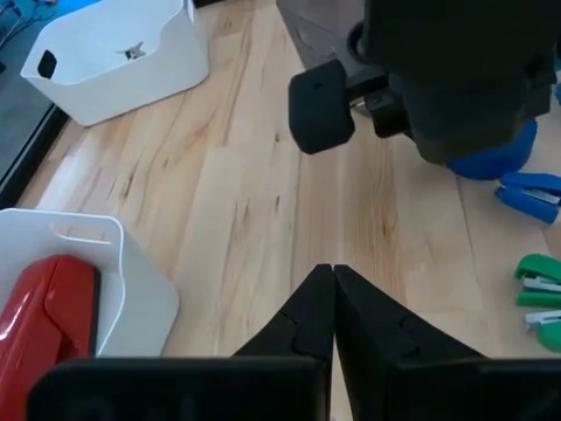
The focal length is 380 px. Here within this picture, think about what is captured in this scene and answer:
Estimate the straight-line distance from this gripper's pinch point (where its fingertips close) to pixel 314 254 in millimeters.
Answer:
163

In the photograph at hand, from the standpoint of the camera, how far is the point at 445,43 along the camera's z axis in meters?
0.117

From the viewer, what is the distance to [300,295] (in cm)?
8.2

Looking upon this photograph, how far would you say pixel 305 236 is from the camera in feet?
0.926

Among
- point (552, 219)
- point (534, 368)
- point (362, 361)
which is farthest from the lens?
point (552, 219)

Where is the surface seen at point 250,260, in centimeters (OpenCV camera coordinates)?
(-2.2, 3.7, 28.5)

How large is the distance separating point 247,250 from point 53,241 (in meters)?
0.143

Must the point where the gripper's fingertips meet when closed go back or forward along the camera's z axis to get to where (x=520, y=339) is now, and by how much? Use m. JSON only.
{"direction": "forward", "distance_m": 0.090}

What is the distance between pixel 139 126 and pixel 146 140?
3.3 centimetres

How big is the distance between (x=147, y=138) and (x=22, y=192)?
155 millimetres

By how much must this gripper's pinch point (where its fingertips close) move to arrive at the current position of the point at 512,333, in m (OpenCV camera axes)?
(0.113, 0.048, 0.093)

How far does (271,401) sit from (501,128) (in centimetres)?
16.5

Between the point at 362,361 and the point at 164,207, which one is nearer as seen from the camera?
the point at 362,361

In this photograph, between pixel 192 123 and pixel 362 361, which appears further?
pixel 192 123

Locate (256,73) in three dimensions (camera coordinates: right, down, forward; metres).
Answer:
(-0.027, -0.156, 0.434)

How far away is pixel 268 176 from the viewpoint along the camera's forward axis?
0.332 m

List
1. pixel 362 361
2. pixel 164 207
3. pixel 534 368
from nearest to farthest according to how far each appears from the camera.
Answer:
pixel 534 368, pixel 362 361, pixel 164 207

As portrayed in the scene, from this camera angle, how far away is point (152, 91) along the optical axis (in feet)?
1.479

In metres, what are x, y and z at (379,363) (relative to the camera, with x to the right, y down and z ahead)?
(0.017, 0.026, 0.063)

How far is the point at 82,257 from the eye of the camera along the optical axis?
0.982 ft

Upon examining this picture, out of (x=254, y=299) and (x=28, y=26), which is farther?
(x=28, y=26)

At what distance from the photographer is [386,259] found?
0.252 m

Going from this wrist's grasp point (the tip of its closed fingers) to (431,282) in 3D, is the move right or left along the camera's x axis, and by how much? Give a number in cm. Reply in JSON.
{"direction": "right", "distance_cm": 8.0}

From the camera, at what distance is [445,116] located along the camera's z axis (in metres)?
0.156

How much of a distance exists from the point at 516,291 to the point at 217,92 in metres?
0.353

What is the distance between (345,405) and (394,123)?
0.559 feet

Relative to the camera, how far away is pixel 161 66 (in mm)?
431
